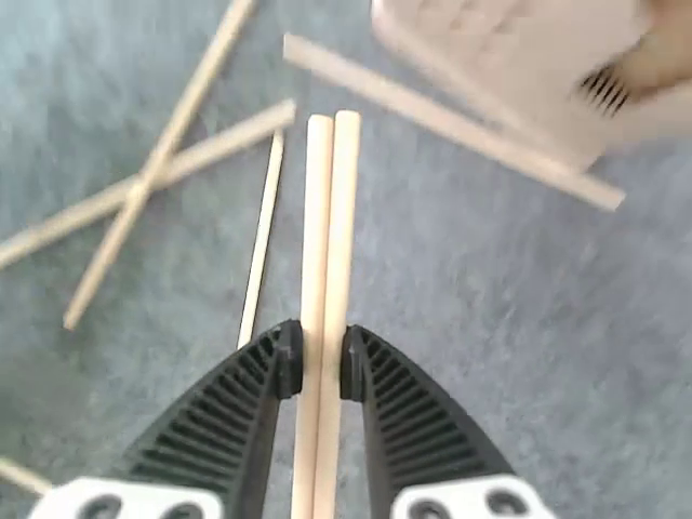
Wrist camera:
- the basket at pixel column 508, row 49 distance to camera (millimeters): 197
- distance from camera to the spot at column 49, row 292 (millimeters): 234
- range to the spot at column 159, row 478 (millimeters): 79
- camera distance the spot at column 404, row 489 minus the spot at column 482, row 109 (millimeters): -173
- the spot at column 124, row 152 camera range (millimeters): 236
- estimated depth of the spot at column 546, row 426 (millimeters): 263
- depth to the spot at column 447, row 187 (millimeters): 254
